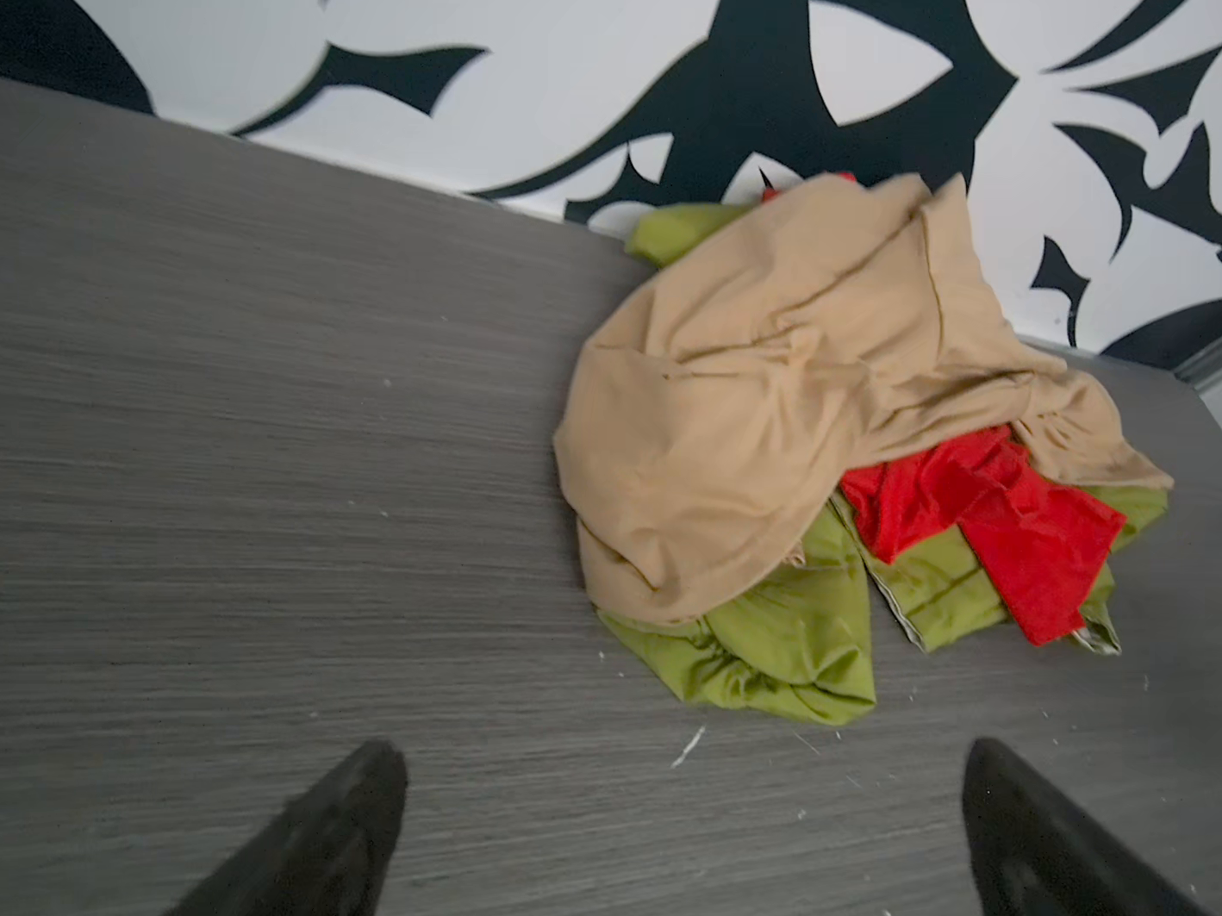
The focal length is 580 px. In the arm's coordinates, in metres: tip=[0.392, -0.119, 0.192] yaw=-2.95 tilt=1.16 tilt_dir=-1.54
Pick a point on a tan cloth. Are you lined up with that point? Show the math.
Tan cloth: at (817, 349)
Where the gripper would land if lowered vertically: (511, 871)
Gap right in the picture ≈ 0.129 m
Gap up in the picture ≈ 0.233 m
Picture right, in the arm's axes = (cos(yaw), sin(yaw)) = (cos(-2.95), sin(-2.95)) = (-0.982, -0.190)
Picture up, in the arm's axes = (-sin(yaw), cos(yaw)) = (0.190, -0.982)
Move = gap right * picture right + gap up * picture up = 0.129 * (-0.982, -0.190) + 0.233 * (0.190, -0.982) = (-0.082, -0.253) m
Goal = tip + move = (0.392, -0.119) + (-0.082, -0.253) = (0.310, -0.372) m
Length of the move = sqrt((-0.082)^2 + (-0.253)^2) = 0.266 m
Lined up (within 0.02 m)? 0.266 >= 0.02, so no
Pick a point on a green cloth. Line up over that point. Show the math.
Green cloth: at (673, 227)
Where the gripper would land if lowered vertically: (511, 871)
Gap right in the picture ≈ 0.049 m
Gap up in the picture ≈ 0.336 m
Picture right, in the arm's axes = (cos(yaw), sin(yaw)) = (cos(-2.95), sin(-2.95)) = (-0.982, -0.190)
Picture up, in the arm's axes = (-sin(yaw), cos(yaw)) = (0.190, -0.982)
Move = gap right * picture right + gap up * picture up = 0.049 * (-0.982, -0.190) + 0.336 * (0.190, -0.982) = (0.016, -0.339) m
Goal = tip + move = (0.392, -0.119) + (0.016, -0.339) = (0.408, -0.458) m
Length of the move = sqrt(0.016^2 + (-0.339)^2) = 0.339 m
Lined up before the move (within 0.02 m)? 0.339 >= 0.02, so no
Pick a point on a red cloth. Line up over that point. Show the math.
Red cloth: at (1041, 532)
Where the gripper would land if lowered vertically: (511, 871)
Gap right in the picture ≈ 0.291 m
Gap up in the picture ≈ 0.163 m
Picture right, in the arm's axes = (cos(yaw), sin(yaw)) = (cos(-2.95), sin(-2.95)) = (-0.982, -0.190)
Picture up, in the arm's axes = (-sin(yaw), cos(yaw)) = (0.190, -0.982)
Move = gap right * picture right + gap up * picture up = 0.291 * (-0.982, -0.190) + 0.163 * (0.190, -0.982) = (-0.255, -0.215) m
Goal = tip + move = (0.392, -0.119) + (-0.255, -0.215) = (0.137, -0.334) m
Length of the move = sqrt((-0.255)^2 + (-0.215)^2) = 0.334 m
Lined up before the move (within 0.02 m)? 0.334 >= 0.02, so no
